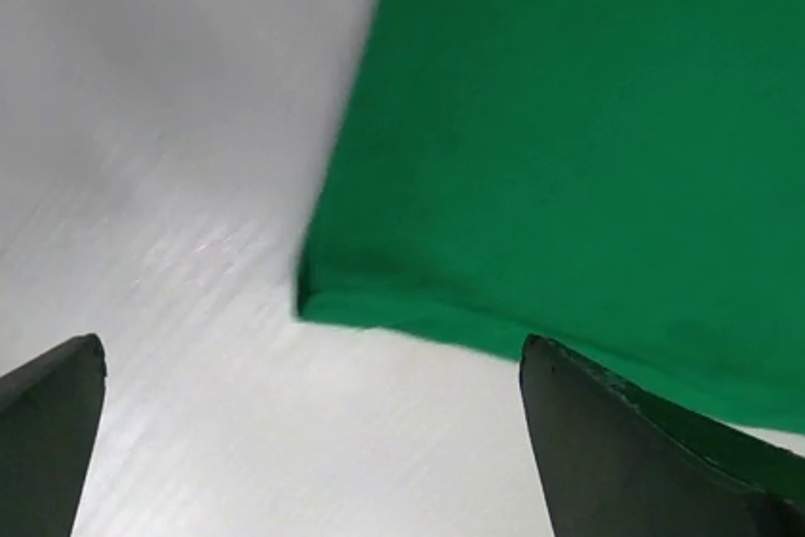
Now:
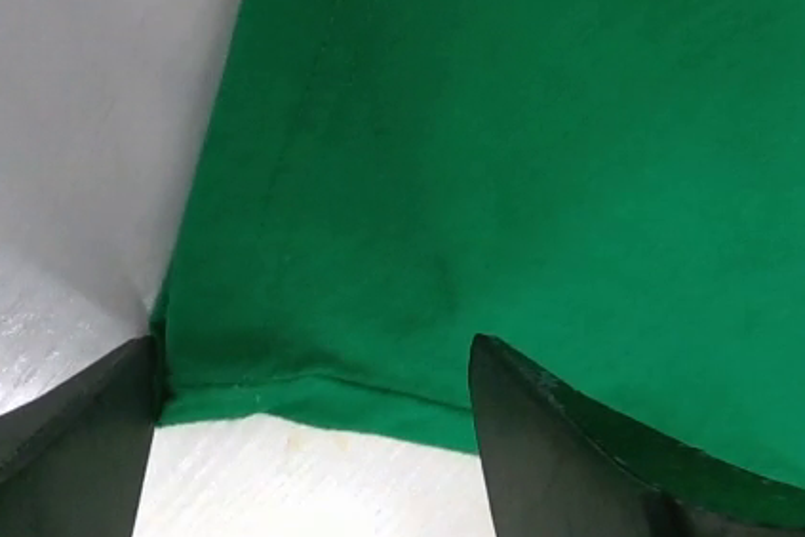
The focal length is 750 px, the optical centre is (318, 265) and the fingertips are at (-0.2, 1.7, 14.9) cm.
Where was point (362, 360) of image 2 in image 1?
[469, 284]
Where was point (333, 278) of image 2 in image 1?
[447, 211]
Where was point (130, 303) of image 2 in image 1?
[291, 227]
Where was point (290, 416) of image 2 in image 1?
[407, 329]
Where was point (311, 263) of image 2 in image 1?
[430, 198]
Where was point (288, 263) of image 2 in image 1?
[410, 195]
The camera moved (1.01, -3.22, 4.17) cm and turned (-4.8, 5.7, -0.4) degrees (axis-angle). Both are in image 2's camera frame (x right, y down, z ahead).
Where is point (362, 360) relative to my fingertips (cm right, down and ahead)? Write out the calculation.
Match in image 1: (469, 284)
Lens distortion: small
Without the rotation = (469, 284) rotated by (4.8, -5.7, 0.4) degrees = (393, 222)
Parallax in y = 222 - 360 = -138 px
Pixels from centre = 222 - 265 = -43 px
Depth = (focal length * move down - pixels from centre * move ahead) / parallax = (750 * (-3.22) - (-43) * 4.17) / (-138) = (-2415 - (-179.31)) / (-138) = -2235.69 / (-138) = 16.2 cm
Right of the camera = (x - centre x) * depth / focal length = (362 - 318) * 16.2 / 750 = 1.0 cm
Down from the camera = (y - centre y) * depth / focal length = (360 - 265) * 16.2 / 750 = 2.1 cm
From the fingertips = (right, down, depth) - fingertips = (1.0, 2.1, 16.2) - (-0.2, 1.7, 14.9) = (1.2, 0.4, 1.3) cm
Between the fingers? maybe
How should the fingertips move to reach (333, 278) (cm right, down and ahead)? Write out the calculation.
Match in image 1: (447, 211)
Lens distortion: small
Without the rotation = (447, 211) rotated by (4.8, -5.7, 0.4) degrees = (373, 149)
Parallax in y = 149 - 278 = -129 px
Pixels from centre = 149 - 265 = -116 px
Depth = (focal length * move down - pixels from centre * move ahead) / parallax = (750 * (-3.22) - (-116) * 4.17) / (-129) = (-2415 - (-483.72)) / (-129) = -1931.28 / (-129) = 15.0 cm
Right of the camera = (x - centre x) * depth / focal length = (333 - 318) * 15.0 / 750 = 0.3 cm
Down from the camera = (y - centre y) * depth / focal length = (278 - 265) * 15.0 / 750 = 0.3 cm
From the fingertips = (right, down, depth) - fingertips = (0.3, 0.3, 15.0) - (-0.2, 1.7, 14.9) = (0.5, -1.4, 0.1) cm
Between the fingers? maybe
